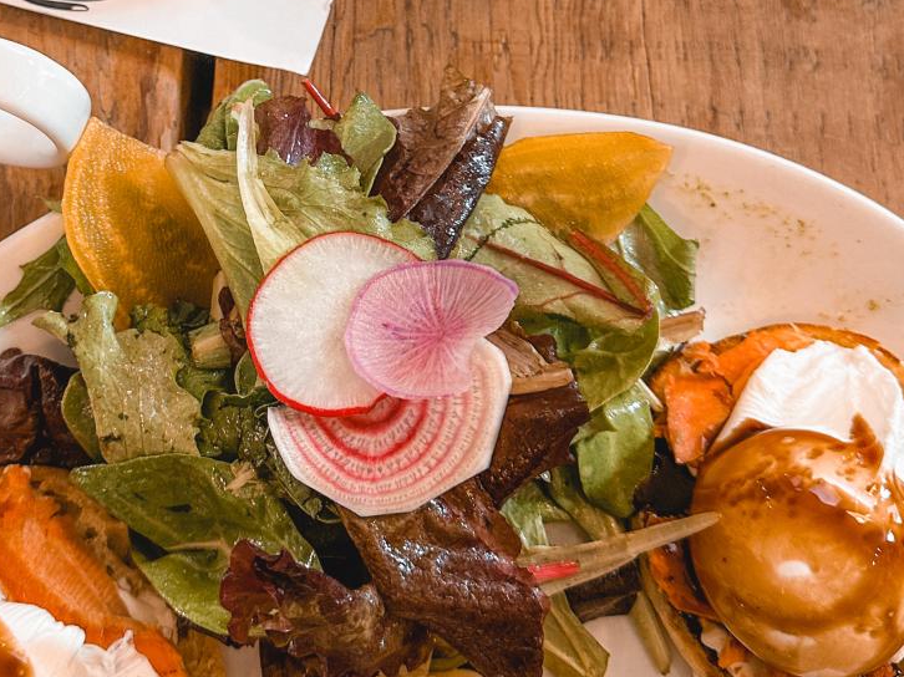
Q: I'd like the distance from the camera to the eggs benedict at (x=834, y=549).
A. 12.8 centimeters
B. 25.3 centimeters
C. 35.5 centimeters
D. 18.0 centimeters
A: C
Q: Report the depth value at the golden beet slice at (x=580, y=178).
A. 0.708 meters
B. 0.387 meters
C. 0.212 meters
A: B
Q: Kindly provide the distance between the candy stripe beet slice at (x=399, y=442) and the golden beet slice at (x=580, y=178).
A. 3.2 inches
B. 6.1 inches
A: A
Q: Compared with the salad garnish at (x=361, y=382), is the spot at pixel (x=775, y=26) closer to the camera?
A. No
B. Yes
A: A
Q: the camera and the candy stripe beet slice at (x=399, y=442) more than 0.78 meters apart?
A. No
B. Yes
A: A
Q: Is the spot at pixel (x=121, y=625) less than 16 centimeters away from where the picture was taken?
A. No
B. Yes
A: A
